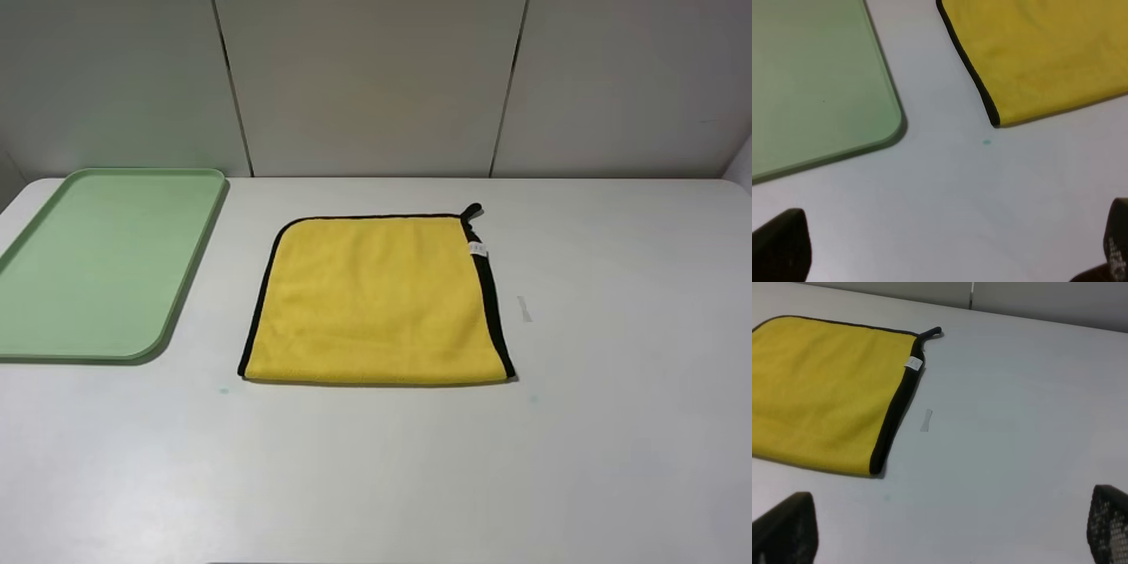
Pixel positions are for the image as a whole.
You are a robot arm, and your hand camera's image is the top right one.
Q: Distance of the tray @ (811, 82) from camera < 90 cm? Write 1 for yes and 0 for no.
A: 1
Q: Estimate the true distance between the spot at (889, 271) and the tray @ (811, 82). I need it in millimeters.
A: 239 mm
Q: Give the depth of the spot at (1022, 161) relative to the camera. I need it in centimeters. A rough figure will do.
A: 37 cm
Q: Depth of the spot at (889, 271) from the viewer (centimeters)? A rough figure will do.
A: 31 cm
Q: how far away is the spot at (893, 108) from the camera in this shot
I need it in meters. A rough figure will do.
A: 0.41 m
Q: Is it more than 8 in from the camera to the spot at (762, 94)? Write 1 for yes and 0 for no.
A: 1
